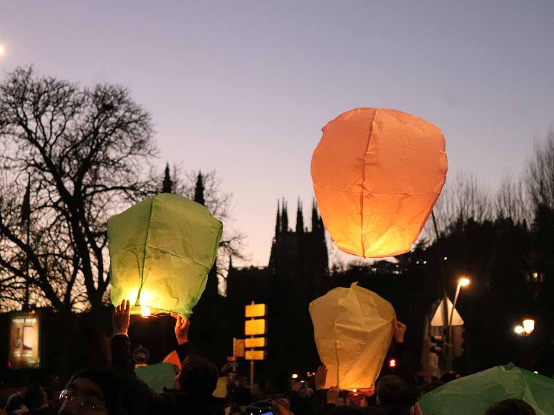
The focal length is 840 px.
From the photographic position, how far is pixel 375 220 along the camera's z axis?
765cm

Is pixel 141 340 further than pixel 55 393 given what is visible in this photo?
Yes

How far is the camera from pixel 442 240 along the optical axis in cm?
3802

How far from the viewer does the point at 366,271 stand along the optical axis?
233ft

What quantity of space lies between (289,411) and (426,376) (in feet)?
34.5

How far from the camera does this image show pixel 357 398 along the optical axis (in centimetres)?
842

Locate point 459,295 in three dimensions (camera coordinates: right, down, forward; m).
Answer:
(8.58, 4.15, 39.63)

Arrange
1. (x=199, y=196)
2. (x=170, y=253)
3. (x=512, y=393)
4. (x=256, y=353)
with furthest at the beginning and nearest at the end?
(x=199, y=196), (x=256, y=353), (x=170, y=253), (x=512, y=393)

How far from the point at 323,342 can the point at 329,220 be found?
4.55 ft

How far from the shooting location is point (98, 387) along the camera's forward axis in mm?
2714

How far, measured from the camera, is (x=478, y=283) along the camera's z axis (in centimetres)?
3879

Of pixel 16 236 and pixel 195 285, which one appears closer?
pixel 195 285

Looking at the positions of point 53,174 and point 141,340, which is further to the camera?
point 141,340

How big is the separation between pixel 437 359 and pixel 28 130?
16.5 metres

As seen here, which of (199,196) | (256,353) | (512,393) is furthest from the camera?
(199,196)

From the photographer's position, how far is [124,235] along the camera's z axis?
6992mm

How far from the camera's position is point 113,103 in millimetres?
27816

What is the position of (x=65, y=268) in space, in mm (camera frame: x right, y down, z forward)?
(-6895, 2006, 27404)

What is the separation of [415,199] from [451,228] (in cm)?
3152

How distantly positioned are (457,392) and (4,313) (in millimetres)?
34915

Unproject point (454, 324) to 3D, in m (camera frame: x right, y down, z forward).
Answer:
(5.00, 3.30, 23.73)

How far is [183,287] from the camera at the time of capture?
272 inches

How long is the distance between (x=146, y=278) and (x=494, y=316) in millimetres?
39140
